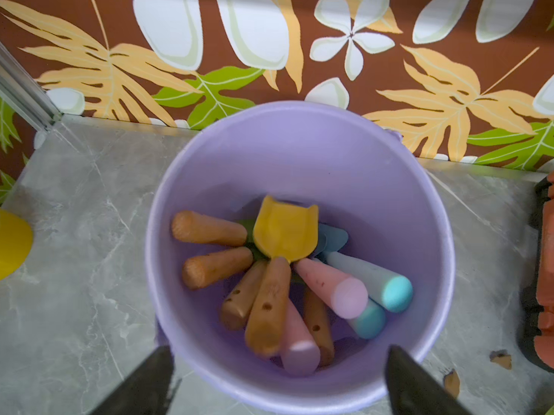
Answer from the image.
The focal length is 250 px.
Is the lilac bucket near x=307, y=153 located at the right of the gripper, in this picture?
yes
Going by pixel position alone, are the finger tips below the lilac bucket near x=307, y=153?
yes
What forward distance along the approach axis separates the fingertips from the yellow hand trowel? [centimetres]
14.3 centimetres
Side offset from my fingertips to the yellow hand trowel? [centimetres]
1.0 centimetres to the right
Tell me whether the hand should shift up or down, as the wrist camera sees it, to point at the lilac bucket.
up
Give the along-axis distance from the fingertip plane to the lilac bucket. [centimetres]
17.9 centimetres
